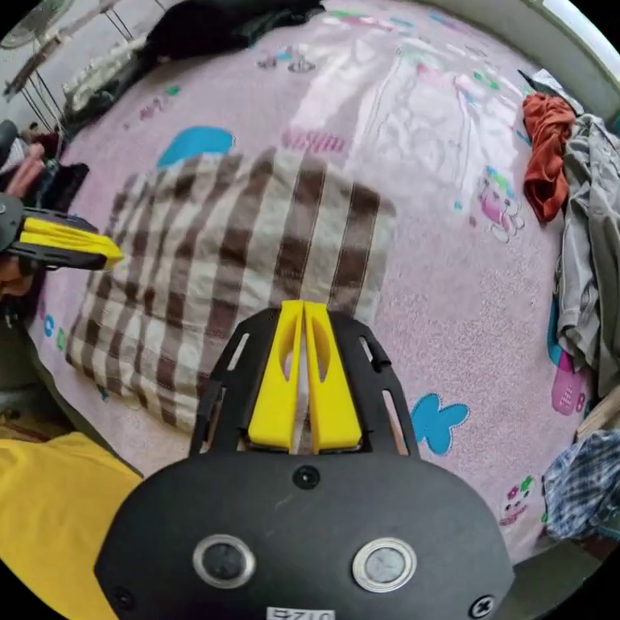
depth check: the surface at 345,427 vs the surface at 259,280, which is farther
Return JSON. -> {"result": "surface at 259,280"}
What's the camera depth reading for the surface at 310,218? Give it in centimetres. Return JSON. -> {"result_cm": 19.0}
Which of the surface at 301,219 and the surface at 187,139 is at the greater distance from the camera? Return JSON. -> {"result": "surface at 187,139"}
